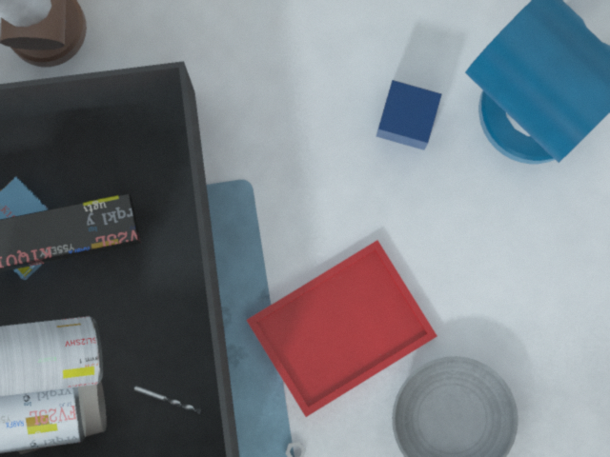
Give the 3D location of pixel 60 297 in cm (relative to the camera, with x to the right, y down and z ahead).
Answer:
(-25.8, 7.3, 175.2)

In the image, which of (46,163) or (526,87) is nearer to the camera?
(526,87)

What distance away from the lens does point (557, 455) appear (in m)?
1.743

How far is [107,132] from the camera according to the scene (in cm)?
176.8

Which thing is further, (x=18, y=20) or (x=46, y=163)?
(x=46, y=163)

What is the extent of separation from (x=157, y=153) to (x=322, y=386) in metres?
0.302

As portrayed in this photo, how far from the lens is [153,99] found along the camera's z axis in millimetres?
1761

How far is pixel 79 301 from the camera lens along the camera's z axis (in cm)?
175.2

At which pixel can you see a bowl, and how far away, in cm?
(455, 411), 174.3 cm

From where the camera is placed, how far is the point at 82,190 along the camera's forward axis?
1763 millimetres

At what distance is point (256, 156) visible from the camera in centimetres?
177.1

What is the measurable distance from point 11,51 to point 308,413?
50.0cm

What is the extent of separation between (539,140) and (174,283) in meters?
0.632

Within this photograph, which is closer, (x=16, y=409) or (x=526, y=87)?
(x=526, y=87)

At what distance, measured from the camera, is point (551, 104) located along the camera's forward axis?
1189 mm

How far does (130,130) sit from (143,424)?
1.021ft

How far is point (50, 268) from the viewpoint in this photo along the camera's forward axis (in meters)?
1.755

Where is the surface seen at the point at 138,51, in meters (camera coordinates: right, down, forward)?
(-0.178, -0.190, 1.781)
